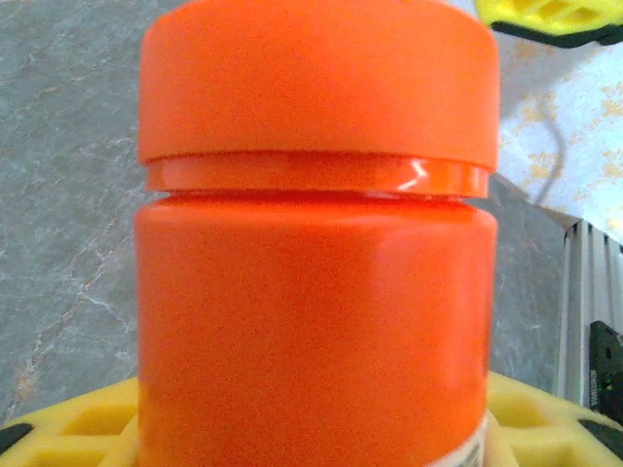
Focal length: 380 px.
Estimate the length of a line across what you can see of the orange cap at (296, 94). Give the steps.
True span ≈ 5.3 cm
Edge pixels: (140, 92), (498, 98)
Span in the image = √((498 - 140)² + (98 - 92)²) = 358 px
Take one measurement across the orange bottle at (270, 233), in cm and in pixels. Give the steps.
True span ≈ 5.3 cm
Edge pixels: (136, 233), (494, 233)
Span in the image = 494 - 136 = 358 px
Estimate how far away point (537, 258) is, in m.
0.503
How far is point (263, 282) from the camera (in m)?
0.047
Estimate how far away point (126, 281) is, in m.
0.285
